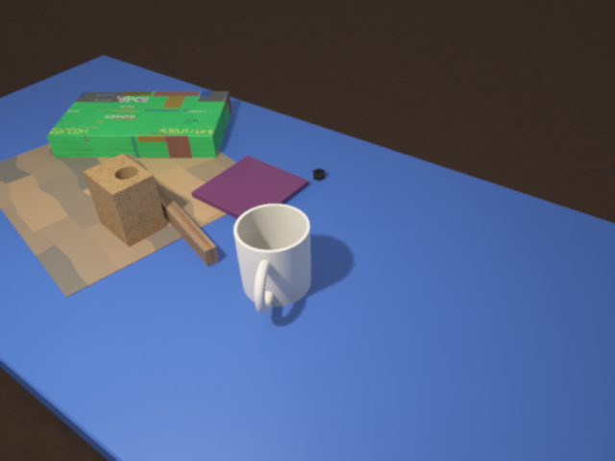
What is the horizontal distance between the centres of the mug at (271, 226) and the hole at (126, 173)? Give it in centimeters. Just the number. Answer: 19.5
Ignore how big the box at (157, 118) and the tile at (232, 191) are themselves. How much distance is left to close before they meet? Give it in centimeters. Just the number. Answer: 4.0
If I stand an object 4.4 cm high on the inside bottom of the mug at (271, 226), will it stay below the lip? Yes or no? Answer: Yes
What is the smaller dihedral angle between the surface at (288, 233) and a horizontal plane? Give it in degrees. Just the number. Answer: 89
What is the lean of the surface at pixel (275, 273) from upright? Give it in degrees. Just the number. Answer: 1
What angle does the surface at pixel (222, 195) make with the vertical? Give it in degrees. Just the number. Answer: 90
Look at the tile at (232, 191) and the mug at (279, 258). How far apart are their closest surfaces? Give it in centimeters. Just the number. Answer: 5.9
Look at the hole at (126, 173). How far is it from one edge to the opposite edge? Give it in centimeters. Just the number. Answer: 2.5
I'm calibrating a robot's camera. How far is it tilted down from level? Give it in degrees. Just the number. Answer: 40
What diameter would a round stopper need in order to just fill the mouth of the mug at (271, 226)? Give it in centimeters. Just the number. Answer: 6.8
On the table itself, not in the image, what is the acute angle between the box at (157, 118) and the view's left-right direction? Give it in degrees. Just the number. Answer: 3
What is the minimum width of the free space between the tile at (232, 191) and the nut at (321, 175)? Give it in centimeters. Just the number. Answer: 1.5
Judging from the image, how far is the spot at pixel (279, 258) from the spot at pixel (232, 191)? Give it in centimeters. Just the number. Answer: 21.0
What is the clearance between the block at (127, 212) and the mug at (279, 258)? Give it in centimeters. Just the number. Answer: 12.9
